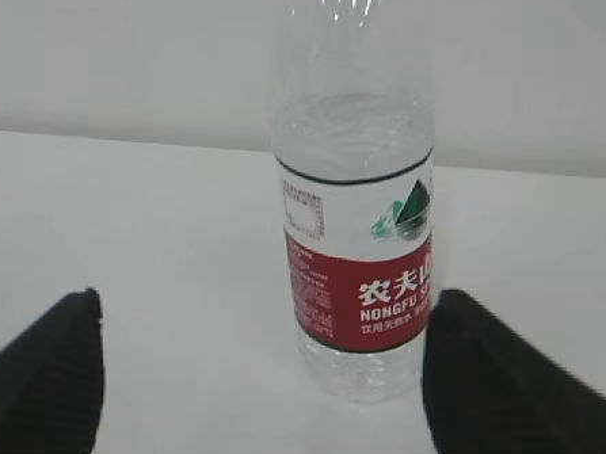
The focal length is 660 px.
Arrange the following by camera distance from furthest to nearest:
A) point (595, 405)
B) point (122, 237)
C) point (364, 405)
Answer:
point (122, 237), point (364, 405), point (595, 405)

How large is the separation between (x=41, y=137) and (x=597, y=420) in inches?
21.52

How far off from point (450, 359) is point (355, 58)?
142mm

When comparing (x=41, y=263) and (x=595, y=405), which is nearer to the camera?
(x=595, y=405)

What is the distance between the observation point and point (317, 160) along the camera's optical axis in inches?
9.50

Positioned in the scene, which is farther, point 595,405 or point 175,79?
point 175,79

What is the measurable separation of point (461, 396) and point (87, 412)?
5.9cm

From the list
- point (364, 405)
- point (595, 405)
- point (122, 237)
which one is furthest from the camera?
point (122, 237)

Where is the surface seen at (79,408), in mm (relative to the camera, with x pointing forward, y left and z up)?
(104, 35, -28)

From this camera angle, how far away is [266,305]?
370 millimetres

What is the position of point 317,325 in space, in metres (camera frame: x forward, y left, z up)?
(0.291, -0.006, -0.042)

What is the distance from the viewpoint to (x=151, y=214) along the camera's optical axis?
451mm

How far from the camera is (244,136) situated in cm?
52.6

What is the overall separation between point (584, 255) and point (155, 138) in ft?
1.118

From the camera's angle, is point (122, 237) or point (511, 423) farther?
point (122, 237)

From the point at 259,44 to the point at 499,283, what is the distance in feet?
0.773

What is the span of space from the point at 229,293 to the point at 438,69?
0.675 ft

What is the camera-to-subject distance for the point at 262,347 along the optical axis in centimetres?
34.6

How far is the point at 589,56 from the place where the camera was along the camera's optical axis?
41.5cm

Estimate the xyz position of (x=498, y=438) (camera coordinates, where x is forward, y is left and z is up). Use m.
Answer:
(0.094, -0.026, -0.028)

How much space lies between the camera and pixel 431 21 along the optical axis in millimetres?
426

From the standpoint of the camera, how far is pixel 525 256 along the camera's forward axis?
38.7cm

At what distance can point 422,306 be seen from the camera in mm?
290
